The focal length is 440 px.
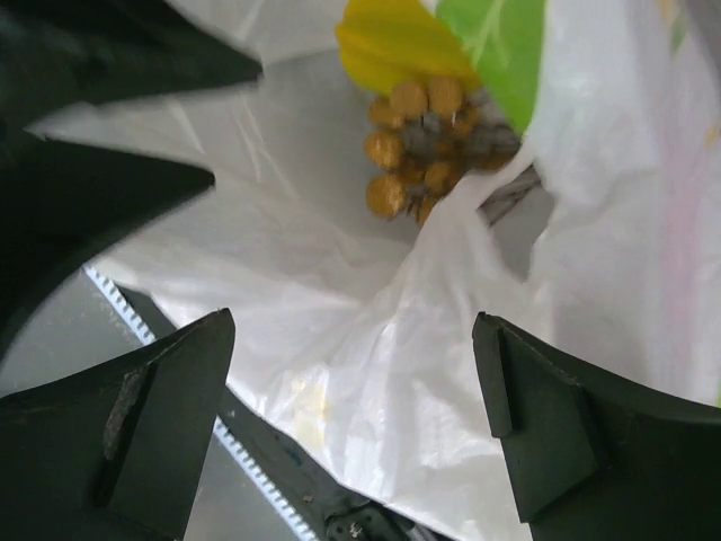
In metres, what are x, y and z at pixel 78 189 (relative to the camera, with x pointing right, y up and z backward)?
(-0.106, 0.030, -0.163)

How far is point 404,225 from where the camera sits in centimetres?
32.0

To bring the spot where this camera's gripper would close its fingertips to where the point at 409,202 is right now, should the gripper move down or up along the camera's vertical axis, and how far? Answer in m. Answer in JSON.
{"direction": "up", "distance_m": 0.061}

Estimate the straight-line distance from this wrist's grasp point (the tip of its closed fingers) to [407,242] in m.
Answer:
0.182

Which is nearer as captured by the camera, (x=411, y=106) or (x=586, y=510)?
(x=586, y=510)

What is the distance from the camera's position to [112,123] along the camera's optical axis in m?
0.364

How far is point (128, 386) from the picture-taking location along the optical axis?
0.085 m

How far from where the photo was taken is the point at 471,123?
0.257 m

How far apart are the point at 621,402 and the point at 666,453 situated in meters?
0.016

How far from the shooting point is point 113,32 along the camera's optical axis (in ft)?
0.394

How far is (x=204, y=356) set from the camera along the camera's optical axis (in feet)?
0.405

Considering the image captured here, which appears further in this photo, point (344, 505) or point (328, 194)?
point (344, 505)

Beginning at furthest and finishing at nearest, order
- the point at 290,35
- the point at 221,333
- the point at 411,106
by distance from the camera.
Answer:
the point at 290,35 > the point at 411,106 > the point at 221,333

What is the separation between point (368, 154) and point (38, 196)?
0.564 feet

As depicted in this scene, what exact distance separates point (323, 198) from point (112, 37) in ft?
0.740

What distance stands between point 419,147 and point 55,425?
0.245 metres

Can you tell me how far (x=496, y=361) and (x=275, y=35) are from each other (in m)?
0.285

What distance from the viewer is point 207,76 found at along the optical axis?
14.1 centimetres

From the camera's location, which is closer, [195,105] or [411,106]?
[411,106]

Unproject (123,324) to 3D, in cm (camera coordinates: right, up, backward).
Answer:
(-24.8, -5.6, -45.5)

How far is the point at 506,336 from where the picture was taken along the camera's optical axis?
125mm

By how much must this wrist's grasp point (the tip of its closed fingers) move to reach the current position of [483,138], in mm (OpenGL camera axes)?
(75, 97, -113)

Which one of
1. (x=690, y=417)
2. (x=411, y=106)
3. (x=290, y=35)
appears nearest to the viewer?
(x=690, y=417)

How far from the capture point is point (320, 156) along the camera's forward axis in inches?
12.99

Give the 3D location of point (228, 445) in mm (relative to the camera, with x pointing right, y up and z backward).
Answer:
(-140, -183, -457)

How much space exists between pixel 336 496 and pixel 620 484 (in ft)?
1.343

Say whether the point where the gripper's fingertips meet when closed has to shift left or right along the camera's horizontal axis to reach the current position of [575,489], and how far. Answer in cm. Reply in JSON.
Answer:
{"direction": "right", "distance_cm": 4.4}
